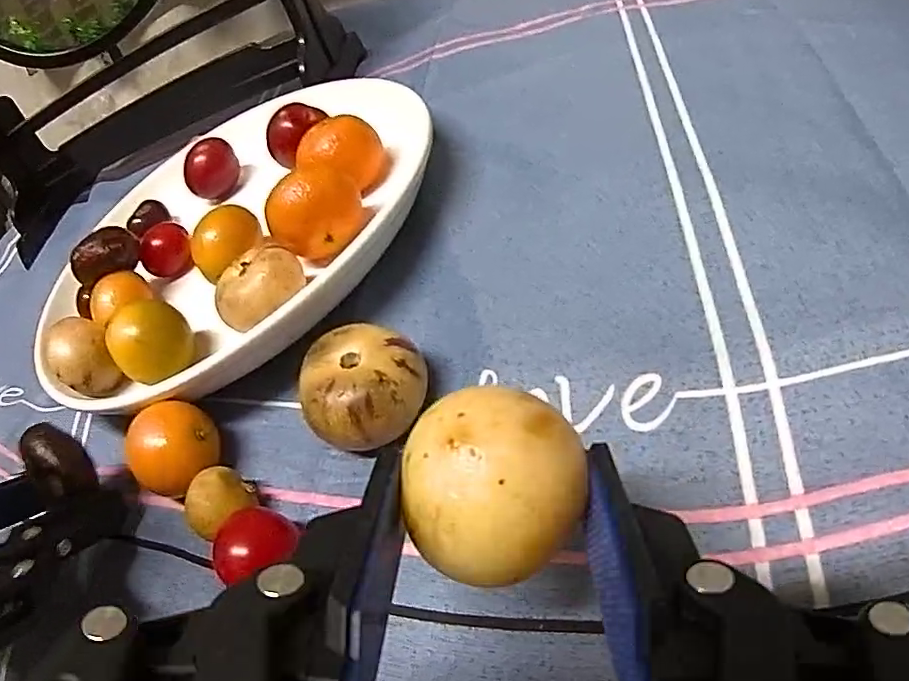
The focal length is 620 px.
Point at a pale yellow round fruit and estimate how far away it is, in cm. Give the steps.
Location: (492, 465)
Opposite edges: (401, 486), (587, 486)
Apparent size = 587 − 401 = 186 px
Real size ≈ 3.4 cm
Distance from the camera = focal length × real size / apparent size = 620 × 3.4 / 186 = 11.3 cm
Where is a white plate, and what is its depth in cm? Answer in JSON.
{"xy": [386, 104], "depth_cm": 32.8}
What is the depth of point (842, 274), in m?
0.18
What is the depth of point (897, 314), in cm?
16.3
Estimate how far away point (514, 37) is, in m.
0.38
